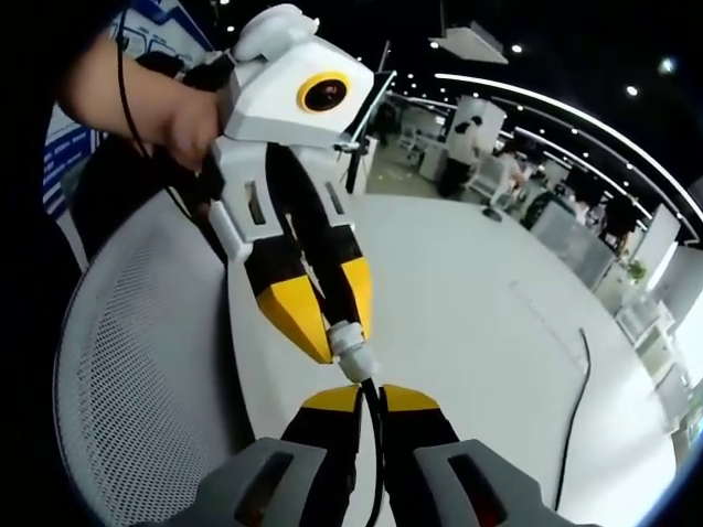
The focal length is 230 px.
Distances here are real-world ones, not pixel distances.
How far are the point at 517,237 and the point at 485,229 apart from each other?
0.687 feet

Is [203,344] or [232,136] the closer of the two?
[232,136]

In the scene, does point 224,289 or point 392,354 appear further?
point 224,289

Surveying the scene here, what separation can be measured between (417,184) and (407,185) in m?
0.30

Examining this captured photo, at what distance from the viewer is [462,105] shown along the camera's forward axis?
4.33m

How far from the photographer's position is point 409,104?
4.52 m

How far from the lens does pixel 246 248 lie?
9.5 cm

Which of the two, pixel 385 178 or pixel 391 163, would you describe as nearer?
pixel 385 178

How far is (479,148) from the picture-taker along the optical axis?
2757mm

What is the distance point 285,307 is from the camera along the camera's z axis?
99 mm

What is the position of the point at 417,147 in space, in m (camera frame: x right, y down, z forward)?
(1.322, -2.398, 4.221)

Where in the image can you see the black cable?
(377, 449)

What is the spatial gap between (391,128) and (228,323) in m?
5.56

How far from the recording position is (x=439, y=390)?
24.4 centimetres

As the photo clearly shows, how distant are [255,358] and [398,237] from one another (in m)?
0.40

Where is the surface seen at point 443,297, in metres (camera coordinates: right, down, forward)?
(0.162, 0.059, 0.388)

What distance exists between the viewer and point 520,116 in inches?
146.34

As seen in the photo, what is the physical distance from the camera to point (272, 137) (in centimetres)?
10.6
